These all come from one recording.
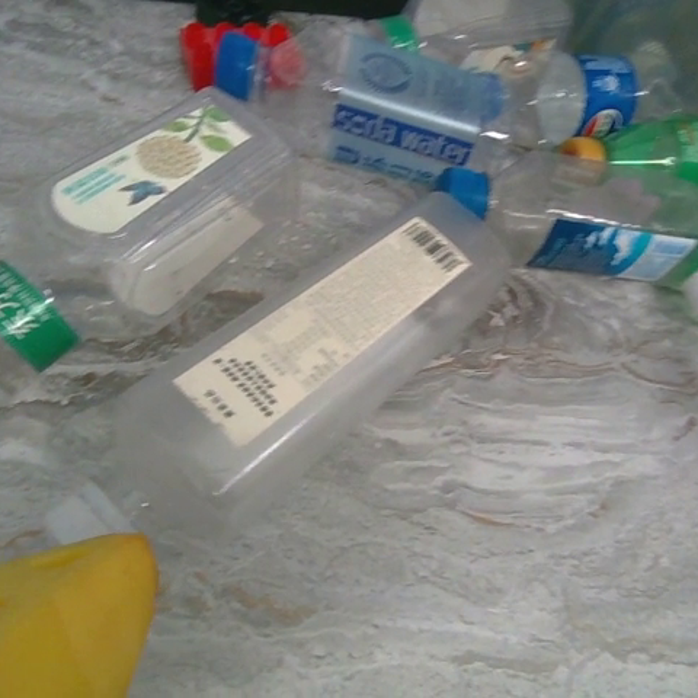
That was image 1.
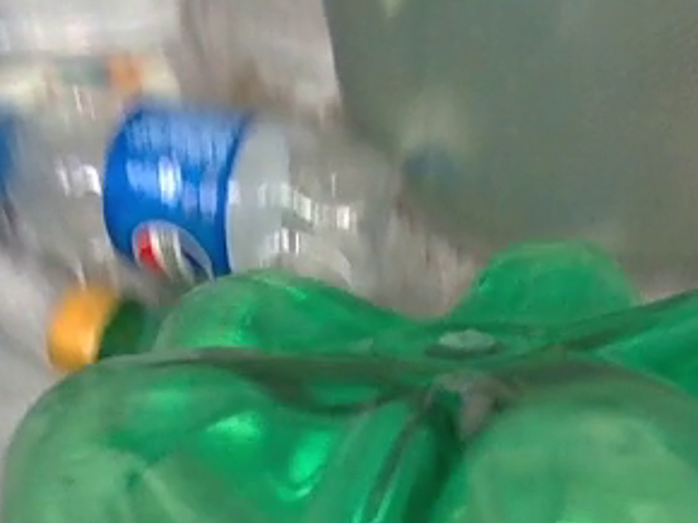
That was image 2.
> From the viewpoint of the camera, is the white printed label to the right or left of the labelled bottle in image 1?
left
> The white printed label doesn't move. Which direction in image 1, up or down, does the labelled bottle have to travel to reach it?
down
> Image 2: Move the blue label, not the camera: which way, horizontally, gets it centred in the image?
right
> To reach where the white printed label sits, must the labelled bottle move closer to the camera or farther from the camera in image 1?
closer
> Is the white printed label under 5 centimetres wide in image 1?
Yes.
